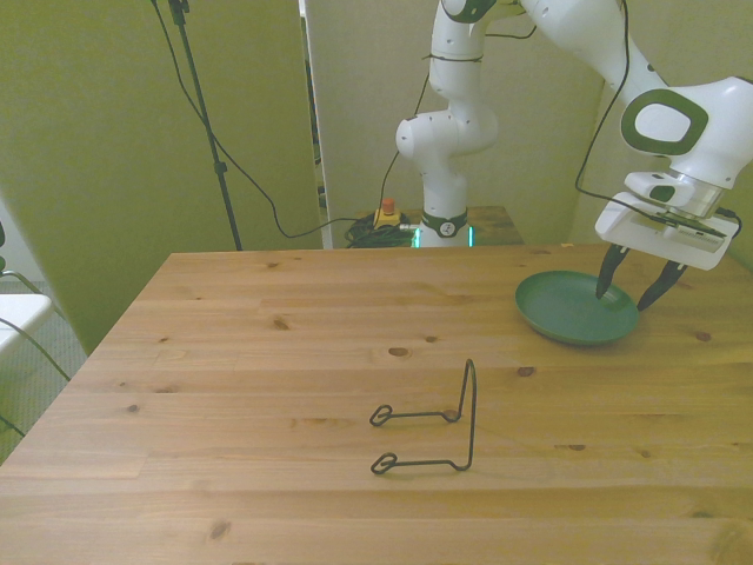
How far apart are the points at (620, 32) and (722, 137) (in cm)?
24.4
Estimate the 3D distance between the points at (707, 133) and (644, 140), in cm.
7.4
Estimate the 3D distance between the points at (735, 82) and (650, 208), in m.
0.18
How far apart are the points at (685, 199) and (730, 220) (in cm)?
11.3
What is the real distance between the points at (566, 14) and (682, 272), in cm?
43.8
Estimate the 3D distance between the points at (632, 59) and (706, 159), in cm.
23.1
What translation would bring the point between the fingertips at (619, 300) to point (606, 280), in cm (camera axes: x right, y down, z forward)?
-3.6, -3.3, -2.9
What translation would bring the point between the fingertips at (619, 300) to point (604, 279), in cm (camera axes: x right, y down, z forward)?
-4.1, -3.5, -3.0
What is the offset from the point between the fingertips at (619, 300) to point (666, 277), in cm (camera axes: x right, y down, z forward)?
5.7, -3.9, -3.5
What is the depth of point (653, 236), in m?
0.69
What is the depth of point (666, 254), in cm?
70.2
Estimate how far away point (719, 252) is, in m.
0.70
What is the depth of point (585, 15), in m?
0.68
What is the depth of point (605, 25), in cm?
69.8
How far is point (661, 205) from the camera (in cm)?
65.6
